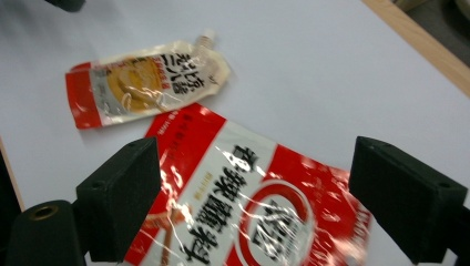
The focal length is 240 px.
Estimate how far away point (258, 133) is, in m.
0.255
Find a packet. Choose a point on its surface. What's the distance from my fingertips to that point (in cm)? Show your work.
Where the fingertips would meet: pixel (253, 146), depth ≈ 11.2 cm
Packet: pixel (139, 84), depth ≈ 23.8 cm
Forward = object depth − fingertip depth = 23.8 − 11.2 = 12.6 cm
Right of the fingertips ≈ -10.3 cm
Down from the fingertips ≈ -5.4 cm
Distance = √(forward² + right² + down²) = √(12.6² + (-10.3)² + (-5.4)²) = 17.1 cm
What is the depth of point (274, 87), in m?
0.285
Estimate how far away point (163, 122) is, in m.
0.237
